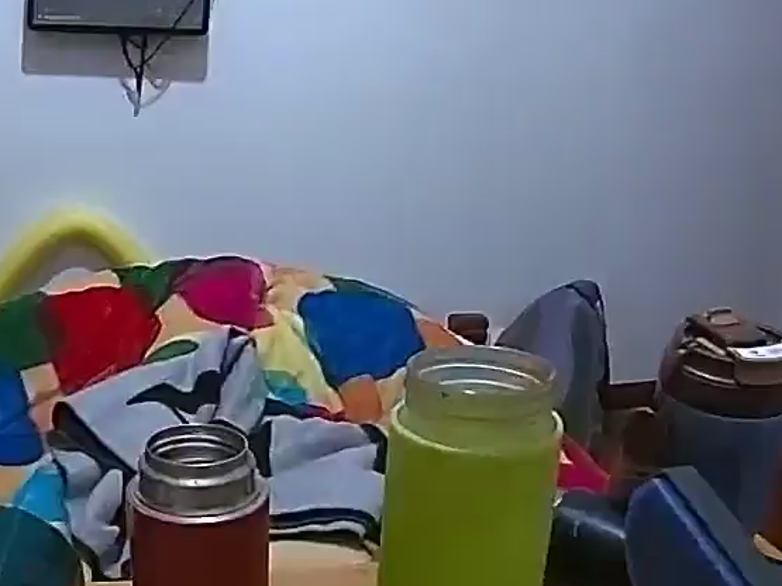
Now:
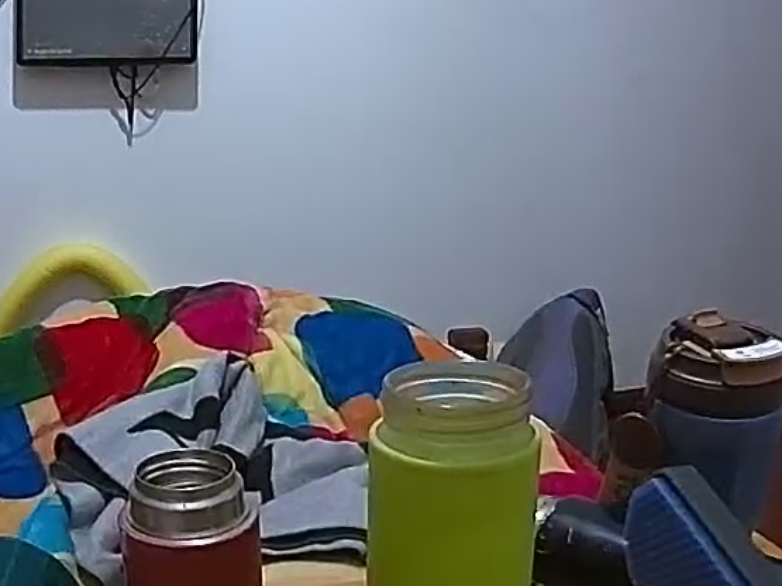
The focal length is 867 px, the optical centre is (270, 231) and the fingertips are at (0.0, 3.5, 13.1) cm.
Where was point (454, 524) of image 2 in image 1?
[471, 512]
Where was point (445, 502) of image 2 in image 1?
[464, 489]
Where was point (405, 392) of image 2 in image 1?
[428, 376]
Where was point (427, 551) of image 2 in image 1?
[442, 538]
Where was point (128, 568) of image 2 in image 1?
[130, 542]
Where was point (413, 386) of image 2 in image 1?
[436, 370]
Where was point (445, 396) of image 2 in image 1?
[468, 382]
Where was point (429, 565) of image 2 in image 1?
[442, 553]
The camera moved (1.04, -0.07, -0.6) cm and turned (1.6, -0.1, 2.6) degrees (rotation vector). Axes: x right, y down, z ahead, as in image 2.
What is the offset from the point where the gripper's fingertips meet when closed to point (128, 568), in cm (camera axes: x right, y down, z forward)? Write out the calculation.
In image 1: (130, 542)
Lens distortion: too large to triangulate
Depth by eye: about 34.5 cm
Right of the camera: about -6.0 cm
Down from the camera: about 14.3 cm
From the fingertips = (right, down, depth) - fingertips = (-6.0, 14.3, 34.5) - (0.0, 3.5, 13.1) = (-6.0, 10.8, 21.4) cm
Between the fingers? no
